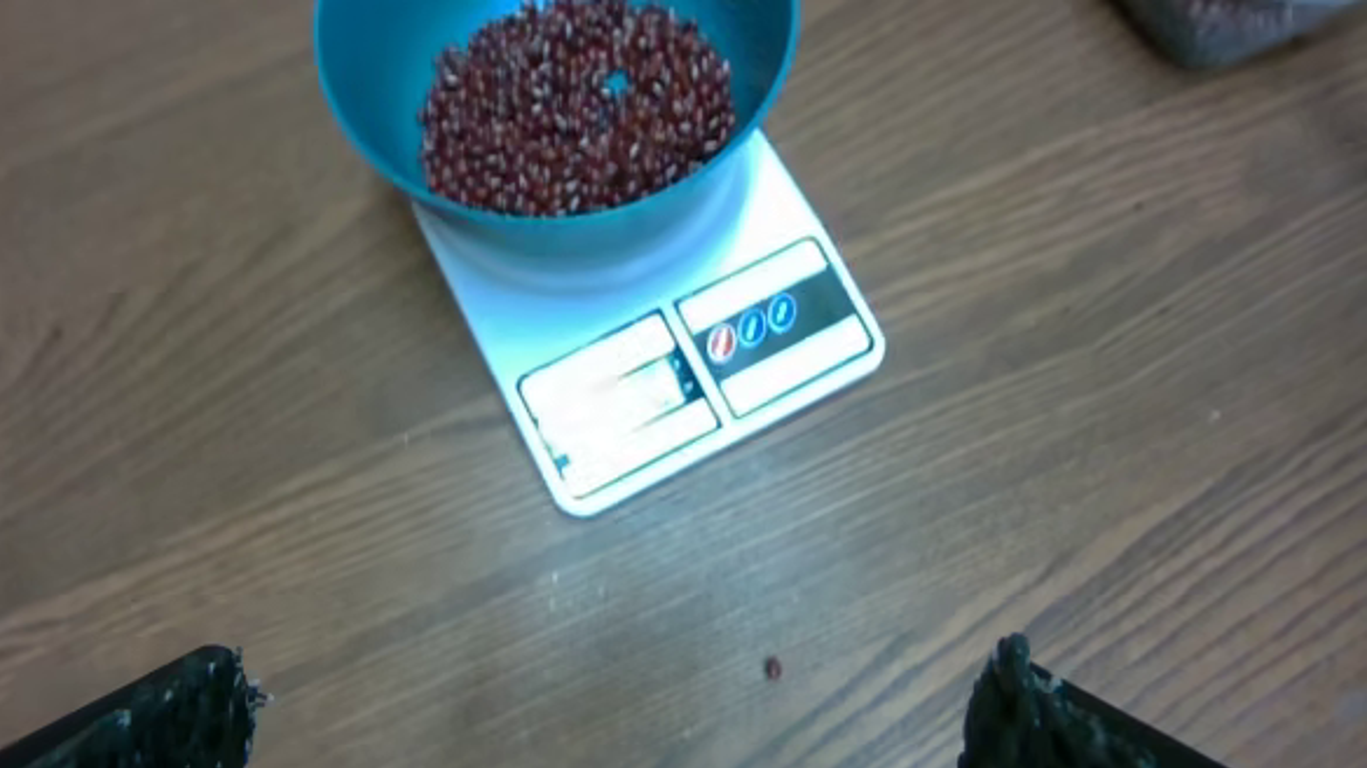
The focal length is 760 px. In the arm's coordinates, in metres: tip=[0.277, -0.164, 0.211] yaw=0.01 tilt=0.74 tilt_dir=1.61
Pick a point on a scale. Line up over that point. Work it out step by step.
Scale: at (619, 399)
Spot straight below the gripper: (631, 657)
Offset right in the image ≈ -0.004 m
Offset up in the image ≈ 0.101 m
Image right, in the arm's axes = (cos(yaw), sin(yaw)) = (cos(0.01), sin(0.01)) = (1.000, 0.010)
Image up, in the arm's axes = (-sin(yaw), cos(yaw)) = (-0.010, 1.000)
Move = offset right × image right + offset up × image up = -0.004 × (1.000, 0.010) + 0.101 × (-0.010, 1.000) = (-0.005, 0.101) m
Goal = tip + move = (0.277, -0.164) + (-0.005, 0.101) = (0.272, -0.063) m
Length of the move = √((-0.005)² + 0.101²) = 0.101 m
Already lined up (within 0.02 m)? 0.101 ≥ 0.02, so no
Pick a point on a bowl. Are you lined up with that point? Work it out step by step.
Bowl: at (363, 106)
Spot straight below the gripper: (631, 657)
Offset right in the image ≈ -0.098 m
Offset up in the image ≈ 0.195 m
Image right, in the arm's axes = (cos(yaw), sin(yaw)) = (cos(0.01), sin(0.01)) = (1.000, 0.010)
Image up, in the arm's axes = (-sin(yaw), cos(yaw)) = (-0.010, 1.000)
Move = offset right × image right + offset up × image up = -0.098 × (1.000, 0.010) + 0.195 × (-0.010, 1.000) = (-0.100, 0.194) m
Goal = tip + move = (0.277, -0.164) + (-0.100, 0.194) = (0.177, 0.030) m
Length of the move = √((-0.100)² + 0.194²) = 0.218 m
Lined up (within 0.02 m)? 0.218 ≥ 0.02, so no
